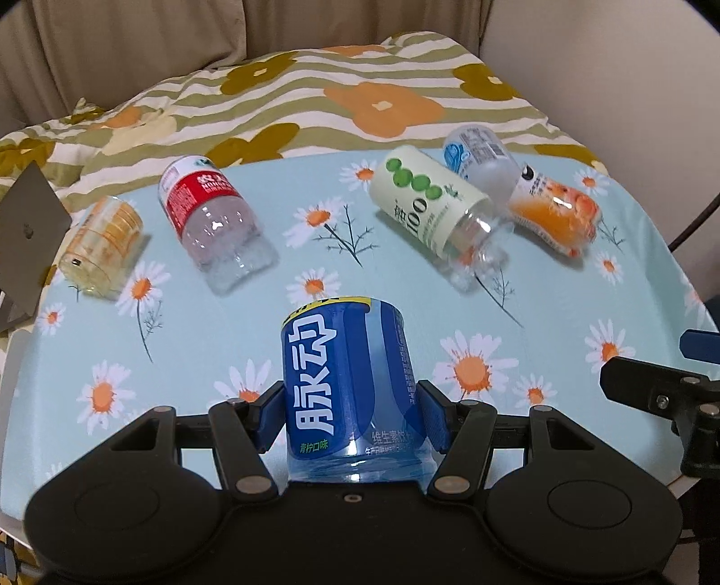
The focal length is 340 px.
**What's the depth to pixel (x=610, y=147)?**
Roughly 61.9 cm from the viewpoint.

**So is pixel (x=339, y=397) further from the camera than 20 cm, would you say?**
no

**Figure out the depth difference between pixel (x=599, y=116) and the closer pixel (x=472, y=173)**
Pixel (x=599, y=116) is 35.6 cm farther back.

